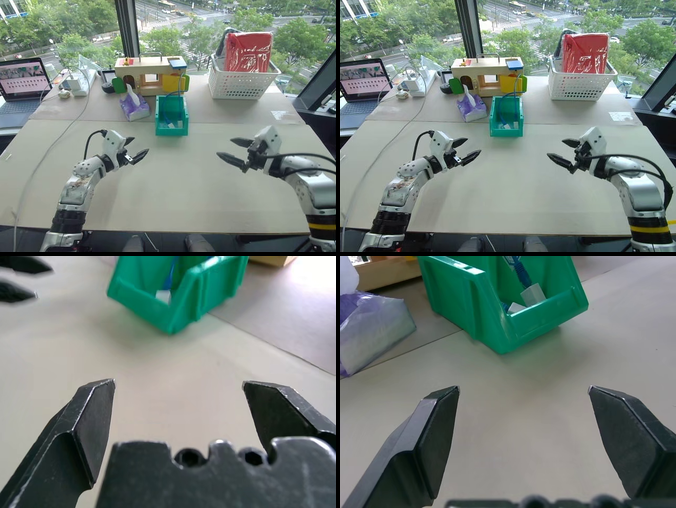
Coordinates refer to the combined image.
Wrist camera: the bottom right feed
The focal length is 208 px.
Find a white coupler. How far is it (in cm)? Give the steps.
Pixel: (532, 294)
Edges: (523, 299), (542, 290)
Size in the image = sqrt((542 - 523)^2 + (299 - 290)^2) = 21 px
Physical size: about 2.3 cm
Depth = focal length * physical size / size in the image = 208 * 2.3 / 21 = 22.8 cm
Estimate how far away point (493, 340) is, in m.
0.203
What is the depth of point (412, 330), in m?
0.239
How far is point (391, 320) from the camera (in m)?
0.209
